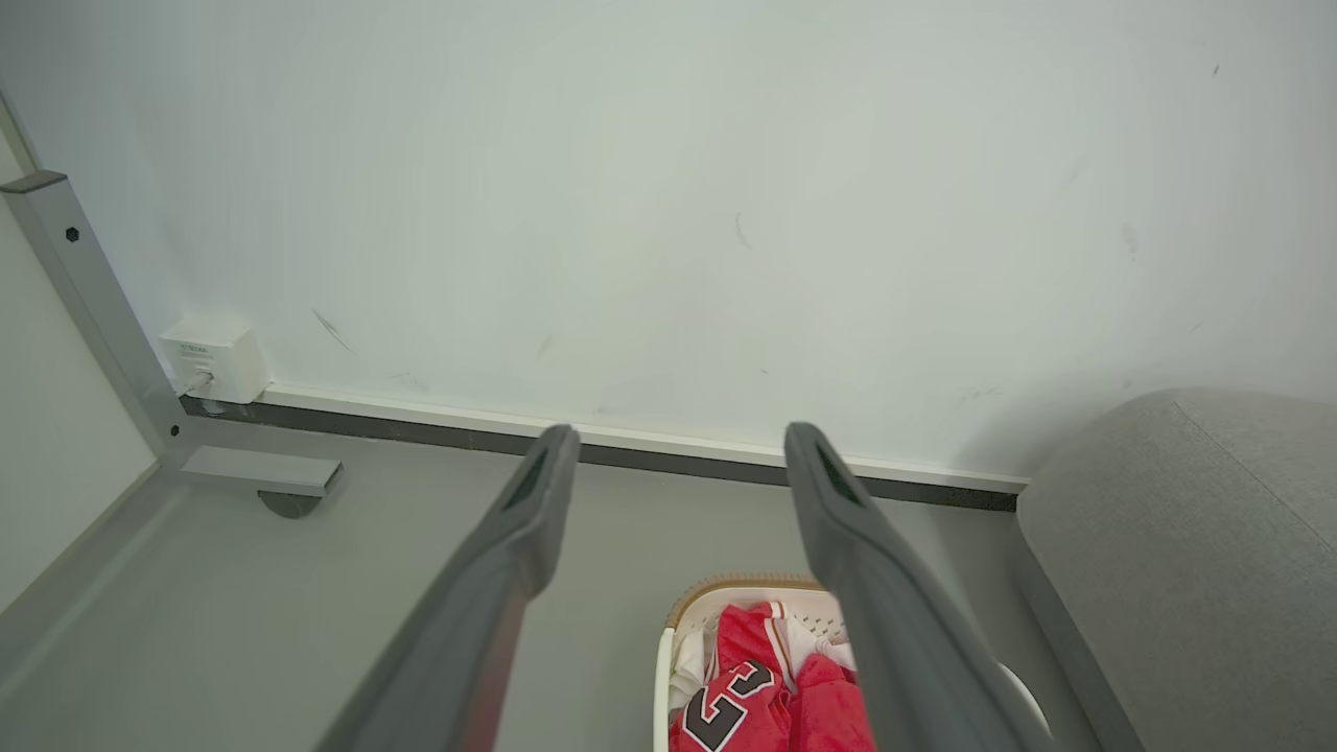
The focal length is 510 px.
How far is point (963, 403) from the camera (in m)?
0.692
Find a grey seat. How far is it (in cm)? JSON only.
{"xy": [1176, 560], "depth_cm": 44.4}
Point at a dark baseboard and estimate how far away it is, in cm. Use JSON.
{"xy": [257, 414], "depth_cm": 70.0}
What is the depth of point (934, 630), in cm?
6.3
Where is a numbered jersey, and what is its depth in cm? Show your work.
Pixel: (731, 719)
Edge pixels: (685, 706), (787, 706)
Size in pixels = 787 − 685 = 102 px
Physical size ≈ 8.3 cm
Distance from the camera = focal length × physical size ÷ size in pixels = 510 × 8.3 ÷ 102 = 41.5 cm
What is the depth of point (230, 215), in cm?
55.1
